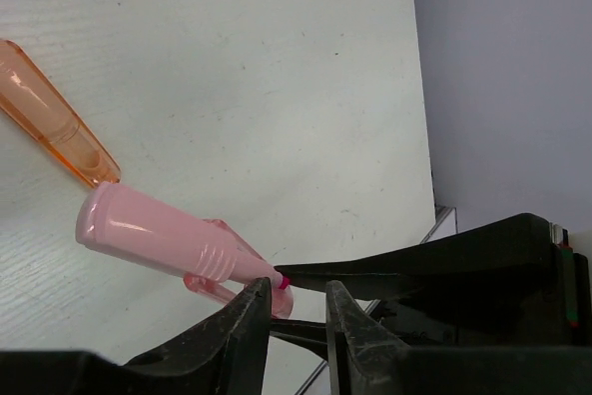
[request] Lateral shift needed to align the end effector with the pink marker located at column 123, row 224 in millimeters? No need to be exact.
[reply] left: 47 mm
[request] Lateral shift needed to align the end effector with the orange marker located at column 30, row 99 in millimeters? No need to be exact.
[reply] left: 134 mm
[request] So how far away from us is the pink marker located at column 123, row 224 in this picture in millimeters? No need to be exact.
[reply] 109 mm
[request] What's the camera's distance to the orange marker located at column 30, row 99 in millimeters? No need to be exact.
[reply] 191 mm
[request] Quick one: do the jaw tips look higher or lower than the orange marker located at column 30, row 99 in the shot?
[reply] lower
